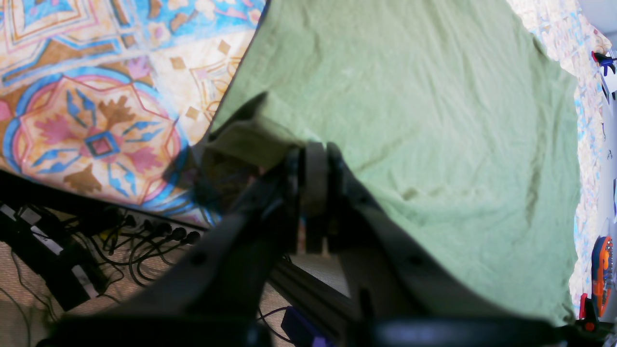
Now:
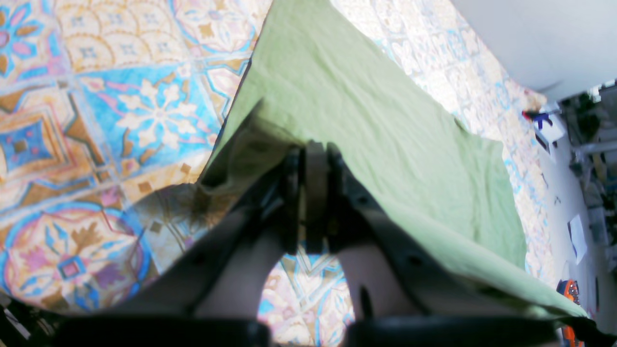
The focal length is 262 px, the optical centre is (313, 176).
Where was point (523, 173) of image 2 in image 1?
[588, 119]
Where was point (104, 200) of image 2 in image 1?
[132, 71]
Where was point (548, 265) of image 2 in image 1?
[592, 219]
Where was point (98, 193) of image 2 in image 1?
[125, 61]
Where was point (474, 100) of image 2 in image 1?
[552, 24]
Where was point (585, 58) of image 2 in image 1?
out of view
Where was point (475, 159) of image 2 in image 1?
[546, 92]
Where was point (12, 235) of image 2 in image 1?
[26, 99]
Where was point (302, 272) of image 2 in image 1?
hidden
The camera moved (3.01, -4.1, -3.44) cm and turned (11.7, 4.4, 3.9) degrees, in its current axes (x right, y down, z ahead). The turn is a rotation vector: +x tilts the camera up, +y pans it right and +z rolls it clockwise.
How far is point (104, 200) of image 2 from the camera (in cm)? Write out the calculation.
Same point in image 1: (132, 71)
Lens distortion: small
With the camera's turn undone = (132, 71) rotated by (-11.7, -4.4, -3.9) degrees = (107, 138)
Shift in y = 138 - 200 = -62 px
Pixels from centre = 138 - 176 = -38 px
Depth = (focal length * move down - pixels from centre * move ahead) / shift = (262 * (-4.1) - (-38) * (-3.44)) / (-62) = (-1074.2 - 130.72) / (-62) = -1204.92 / (-62) = 19.4 cm
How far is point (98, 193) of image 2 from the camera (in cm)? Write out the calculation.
Same point in image 1: (125, 61)
Lens distortion: small
With the camera's turn undone = (125, 61) rotated by (-11.7, -4.4, -3.9) degrees = (100, 129)
Shift in y = 129 - 193 = -64 px
Pixels from centre = 129 - 176 = -47 px
Depth = (focal length * move down - pixels from centre * move ahead) / shift = (262 * (-4.1) - (-47) * (-3.44)) / (-64) = (-1074.2 - 161.68) / (-64) = -1235.88 / (-64) = 19.3 cm
